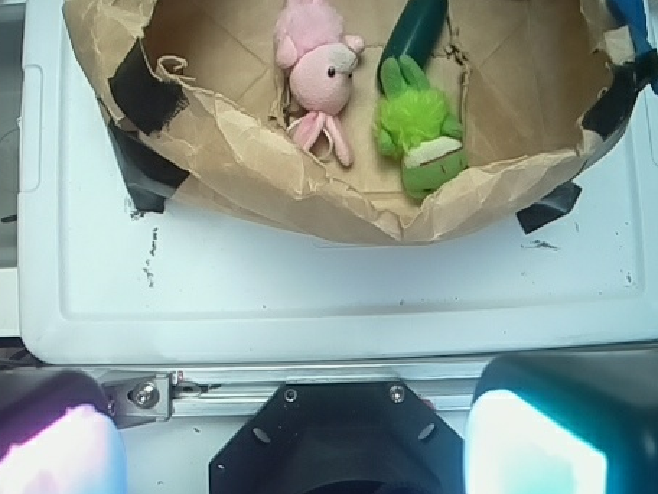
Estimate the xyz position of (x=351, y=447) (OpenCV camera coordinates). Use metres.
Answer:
(0.011, 0.099, 0.238)

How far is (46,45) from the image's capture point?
0.283 metres

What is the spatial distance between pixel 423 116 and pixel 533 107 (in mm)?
86

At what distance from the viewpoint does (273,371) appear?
0.914ft

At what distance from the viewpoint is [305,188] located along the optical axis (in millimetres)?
165

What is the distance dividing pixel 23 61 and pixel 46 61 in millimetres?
16

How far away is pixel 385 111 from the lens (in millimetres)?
263

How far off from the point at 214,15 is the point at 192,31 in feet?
0.055

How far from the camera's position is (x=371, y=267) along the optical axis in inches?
11.34

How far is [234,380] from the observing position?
0.276m

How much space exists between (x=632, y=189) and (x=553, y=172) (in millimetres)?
164

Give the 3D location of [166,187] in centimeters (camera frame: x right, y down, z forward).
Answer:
(-8.0, -2.9, 22.8)

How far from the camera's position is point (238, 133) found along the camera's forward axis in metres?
0.166

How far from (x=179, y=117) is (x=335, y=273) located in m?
0.146

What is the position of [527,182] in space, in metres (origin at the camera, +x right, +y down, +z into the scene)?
(0.072, -0.023, 0.177)

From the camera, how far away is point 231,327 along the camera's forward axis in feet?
0.917

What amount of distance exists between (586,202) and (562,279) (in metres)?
0.050

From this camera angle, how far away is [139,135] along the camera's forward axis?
0.179 m
